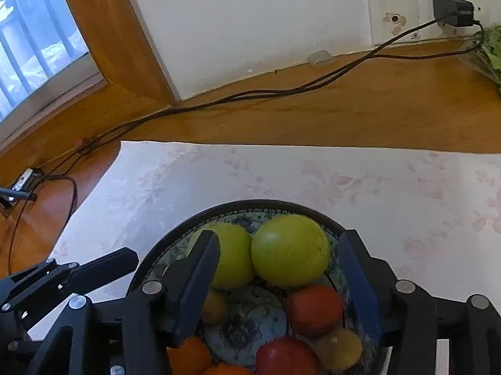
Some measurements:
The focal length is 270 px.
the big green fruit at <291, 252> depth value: 134 millimeters
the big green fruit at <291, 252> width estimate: 42 millimeters
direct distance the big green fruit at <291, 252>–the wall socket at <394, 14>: 394 millimeters
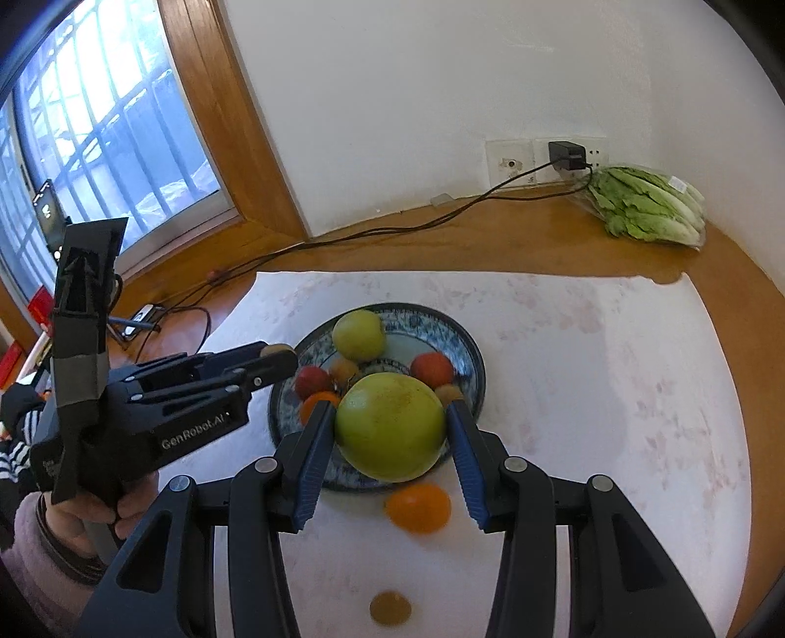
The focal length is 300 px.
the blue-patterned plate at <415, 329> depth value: 269 millimeters
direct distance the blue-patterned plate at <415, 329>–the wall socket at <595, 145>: 514 millimeters
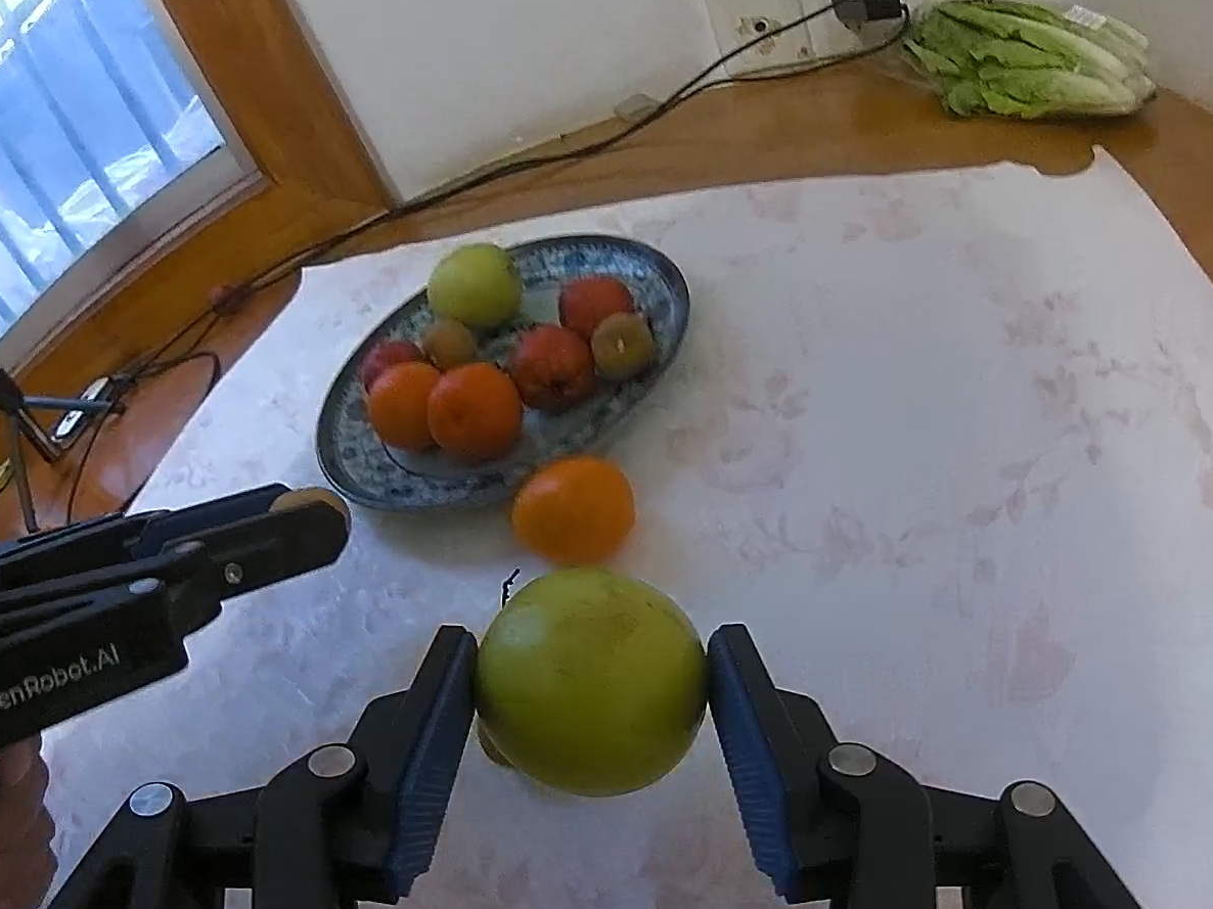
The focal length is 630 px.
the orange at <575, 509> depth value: 183 millimeters
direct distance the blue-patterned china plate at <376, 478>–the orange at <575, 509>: 106 millimeters
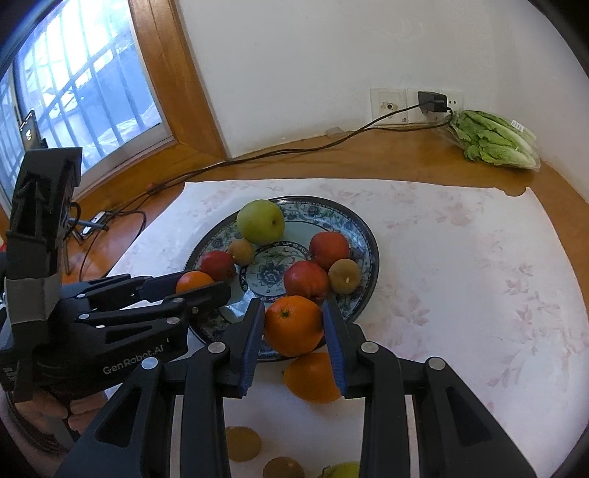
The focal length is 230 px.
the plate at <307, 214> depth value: 233 millimeters
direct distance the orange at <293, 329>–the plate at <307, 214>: 145 millimeters
